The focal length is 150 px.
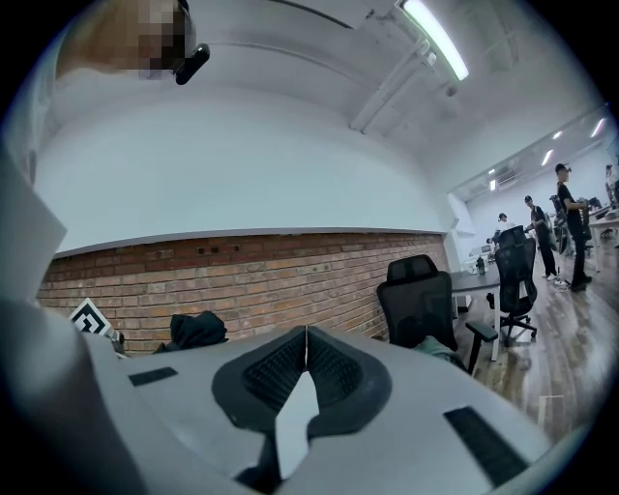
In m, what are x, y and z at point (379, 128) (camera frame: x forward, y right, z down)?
(1.674, 1.033, -1.852)

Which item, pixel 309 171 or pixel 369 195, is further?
pixel 369 195

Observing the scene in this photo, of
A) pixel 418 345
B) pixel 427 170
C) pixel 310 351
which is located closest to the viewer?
pixel 310 351

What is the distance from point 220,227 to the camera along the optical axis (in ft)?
2.01

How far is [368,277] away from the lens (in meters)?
1.07

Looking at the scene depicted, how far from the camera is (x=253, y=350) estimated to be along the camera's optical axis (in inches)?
2.76

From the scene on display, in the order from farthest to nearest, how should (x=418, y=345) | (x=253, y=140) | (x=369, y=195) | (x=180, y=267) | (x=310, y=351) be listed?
1. (x=369, y=195)
2. (x=253, y=140)
3. (x=418, y=345)
4. (x=180, y=267)
5. (x=310, y=351)

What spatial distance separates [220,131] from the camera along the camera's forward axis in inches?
28.12

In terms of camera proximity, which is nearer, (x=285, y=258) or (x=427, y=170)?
(x=285, y=258)

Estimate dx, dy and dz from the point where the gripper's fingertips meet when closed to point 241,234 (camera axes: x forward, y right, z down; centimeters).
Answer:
(59.4, -34.4, -14.3)

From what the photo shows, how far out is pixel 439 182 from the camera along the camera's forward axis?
6.363 feet

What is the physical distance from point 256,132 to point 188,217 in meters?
0.75

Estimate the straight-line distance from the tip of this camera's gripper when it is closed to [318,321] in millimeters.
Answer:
807

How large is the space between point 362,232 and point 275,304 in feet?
2.63

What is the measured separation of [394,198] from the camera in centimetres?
129.5

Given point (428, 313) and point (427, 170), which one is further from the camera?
point (427, 170)

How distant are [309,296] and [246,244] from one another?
0.47 m

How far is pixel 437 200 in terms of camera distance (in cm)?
199.3

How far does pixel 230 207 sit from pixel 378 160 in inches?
62.63

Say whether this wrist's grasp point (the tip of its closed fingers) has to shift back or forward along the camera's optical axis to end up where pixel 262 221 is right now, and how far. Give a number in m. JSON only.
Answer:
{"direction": "forward", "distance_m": 0.597}

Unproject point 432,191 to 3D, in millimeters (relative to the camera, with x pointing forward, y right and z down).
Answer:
(2050, 2182, -1074)

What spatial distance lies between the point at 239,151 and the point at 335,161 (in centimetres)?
71.8

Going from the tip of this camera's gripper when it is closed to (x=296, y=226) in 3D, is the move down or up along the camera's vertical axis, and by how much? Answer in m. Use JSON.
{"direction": "up", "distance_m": 0.189}

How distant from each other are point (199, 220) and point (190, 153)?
46.8 centimetres

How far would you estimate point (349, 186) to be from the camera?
3.431ft

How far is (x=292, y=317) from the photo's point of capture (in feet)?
2.53

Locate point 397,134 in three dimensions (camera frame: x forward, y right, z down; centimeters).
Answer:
(179.3, 140.9, -190.8)
